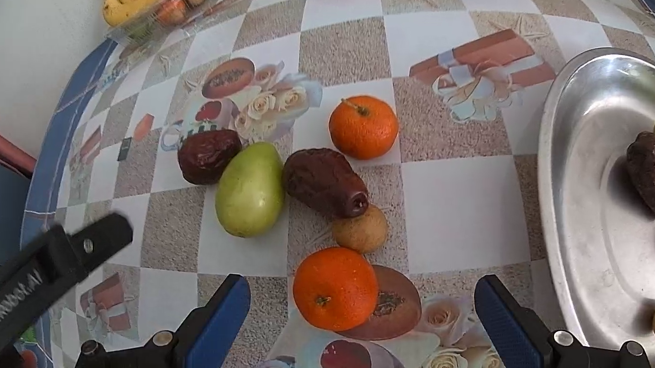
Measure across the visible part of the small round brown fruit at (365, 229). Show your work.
True span ≈ 2.6 cm
Endpoints: (337, 243), (387, 220)
Span in pixels = √((387 − 337)² + (243 − 220)²) = 55 px
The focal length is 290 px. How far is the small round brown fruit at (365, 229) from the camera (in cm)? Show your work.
Depth = focal length × true span / span in pixels = 290 × 2.6 / 55 = 13.7 cm
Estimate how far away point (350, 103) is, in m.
0.142
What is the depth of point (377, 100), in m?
0.148
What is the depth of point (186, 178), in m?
0.164
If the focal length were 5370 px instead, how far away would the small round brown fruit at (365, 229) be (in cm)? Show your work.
Depth = focal length × true span / span in pixels = 5370 × 2.6 / 55 = 253.9 cm
